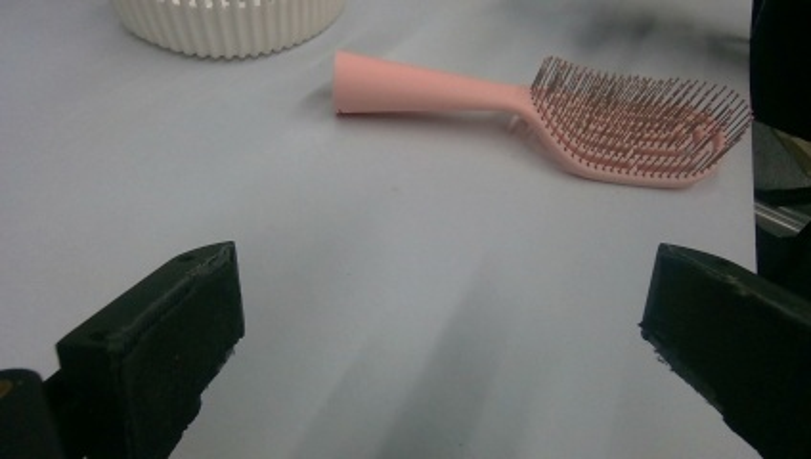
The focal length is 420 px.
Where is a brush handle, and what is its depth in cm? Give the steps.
Pixel: (379, 85)
Opposite edges: (333, 82), (486, 82)
Span in the image = 486 − 333 = 153 px
True span ≈ 7.9 cm
Depth = focal length × true span ÷ span in the image = 420 × 7.9 ÷ 153 = 21.7 cm
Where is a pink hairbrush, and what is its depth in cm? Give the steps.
Pixel: (637, 131)
Opposite edges: (336, 78), (734, 145)
Span in the image = √((734 − 336)² + (145 − 78)²) = 404 px
True span ≈ 21.9 cm
Depth = focal length × true span ÷ span in the image = 420 × 21.9 ÷ 404 = 22.8 cm
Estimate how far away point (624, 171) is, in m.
0.22
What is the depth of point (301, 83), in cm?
23.2
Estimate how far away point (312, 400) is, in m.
0.13
